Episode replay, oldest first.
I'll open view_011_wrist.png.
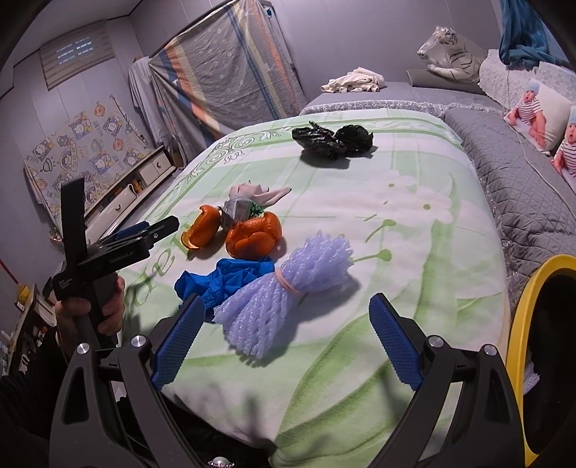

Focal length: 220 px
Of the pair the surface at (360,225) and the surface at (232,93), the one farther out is the surface at (232,93).
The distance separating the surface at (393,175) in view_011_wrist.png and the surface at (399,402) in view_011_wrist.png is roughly 11 inches.
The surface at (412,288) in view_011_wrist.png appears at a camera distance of 7 inches.
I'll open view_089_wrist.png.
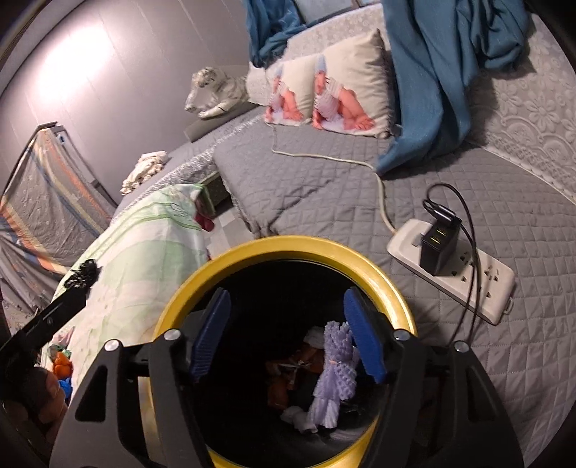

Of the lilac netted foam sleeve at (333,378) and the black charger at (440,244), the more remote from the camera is the lilac netted foam sleeve.
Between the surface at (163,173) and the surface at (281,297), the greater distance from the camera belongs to the surface at (163,173).
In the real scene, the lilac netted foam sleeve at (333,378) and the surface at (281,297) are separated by 6 inches, point to point.
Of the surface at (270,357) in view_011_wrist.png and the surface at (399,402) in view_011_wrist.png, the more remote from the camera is the surface at (270,357) in view_011_wrist.png.
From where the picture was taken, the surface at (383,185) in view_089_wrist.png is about 17 inches away.
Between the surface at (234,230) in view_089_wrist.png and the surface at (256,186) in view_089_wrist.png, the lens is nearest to the surface at (256,186) in view_089_wrist.png.
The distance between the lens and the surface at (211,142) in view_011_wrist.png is 90 inches.
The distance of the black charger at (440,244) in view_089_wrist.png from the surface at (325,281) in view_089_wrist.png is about 5 inches.
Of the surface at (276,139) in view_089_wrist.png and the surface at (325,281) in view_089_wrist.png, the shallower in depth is the surface at (325,281) in view_089_wrist.png.
